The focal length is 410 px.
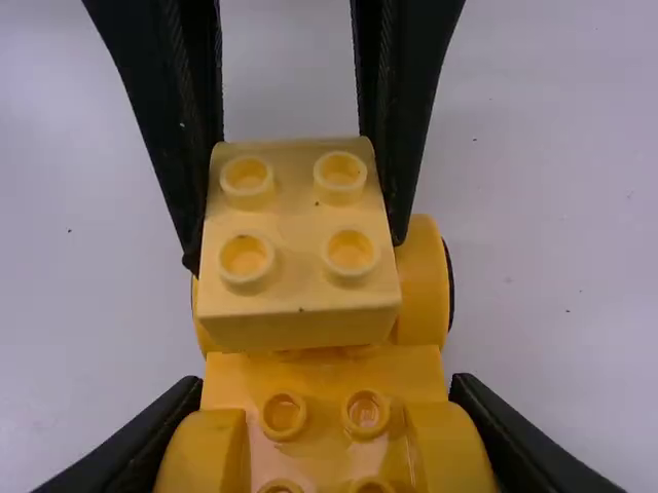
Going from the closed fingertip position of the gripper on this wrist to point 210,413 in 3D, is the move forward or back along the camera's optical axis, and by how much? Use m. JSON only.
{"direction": "back", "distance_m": 0.021}

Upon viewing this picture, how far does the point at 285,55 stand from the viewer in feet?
0.604

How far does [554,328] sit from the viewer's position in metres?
0.109

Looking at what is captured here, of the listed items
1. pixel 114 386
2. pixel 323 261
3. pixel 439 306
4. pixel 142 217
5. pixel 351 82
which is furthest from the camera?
pixel 351 82

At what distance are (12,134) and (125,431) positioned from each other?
15.4 centimetres

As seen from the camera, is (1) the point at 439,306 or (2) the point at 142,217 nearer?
(1) the point at 439,306

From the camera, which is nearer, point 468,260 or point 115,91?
point 468,260

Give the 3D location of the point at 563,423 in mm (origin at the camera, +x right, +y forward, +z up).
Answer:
(56, 96, -42)

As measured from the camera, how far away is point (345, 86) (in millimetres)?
170

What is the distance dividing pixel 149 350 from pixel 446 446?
0.082 m

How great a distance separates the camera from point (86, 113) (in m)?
0.167

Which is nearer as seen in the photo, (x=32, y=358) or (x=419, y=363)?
(x=419, y=363)

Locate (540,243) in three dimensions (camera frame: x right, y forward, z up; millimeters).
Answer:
(65, 124, 2)

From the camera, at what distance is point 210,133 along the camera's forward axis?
0.082m

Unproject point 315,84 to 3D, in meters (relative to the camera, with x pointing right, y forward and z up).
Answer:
(-0.006, 0.171, 0.071)

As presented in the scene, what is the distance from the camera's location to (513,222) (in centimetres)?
12.9

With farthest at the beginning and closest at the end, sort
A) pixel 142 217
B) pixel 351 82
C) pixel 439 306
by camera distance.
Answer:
pixel 351 82 → pixel 142 217 → pixel 439 306

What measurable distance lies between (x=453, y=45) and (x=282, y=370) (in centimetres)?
16.9

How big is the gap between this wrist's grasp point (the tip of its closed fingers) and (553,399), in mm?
55

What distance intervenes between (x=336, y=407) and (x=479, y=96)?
14.0 cm

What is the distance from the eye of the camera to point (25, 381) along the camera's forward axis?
107 millimetres

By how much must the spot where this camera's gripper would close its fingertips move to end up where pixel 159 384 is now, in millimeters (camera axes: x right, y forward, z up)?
(-45, 10, 0)

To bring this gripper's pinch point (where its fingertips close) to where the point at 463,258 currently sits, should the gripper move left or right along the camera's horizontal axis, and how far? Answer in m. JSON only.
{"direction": "right", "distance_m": 0.040}

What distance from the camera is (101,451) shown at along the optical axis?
61mm

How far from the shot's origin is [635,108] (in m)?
0.156

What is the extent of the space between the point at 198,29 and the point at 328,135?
0.247 feet
